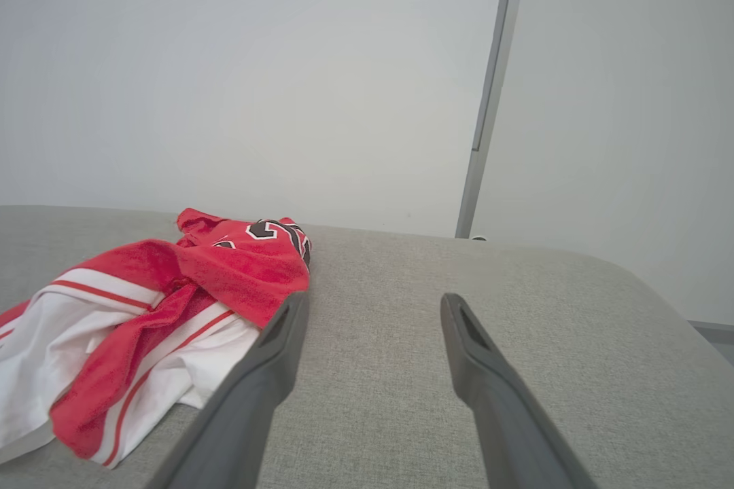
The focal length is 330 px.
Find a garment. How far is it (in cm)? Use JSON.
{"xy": [139, 305], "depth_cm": 21.4}
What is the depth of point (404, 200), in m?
0.683
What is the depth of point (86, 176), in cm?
72.7
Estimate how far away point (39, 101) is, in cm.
65.7
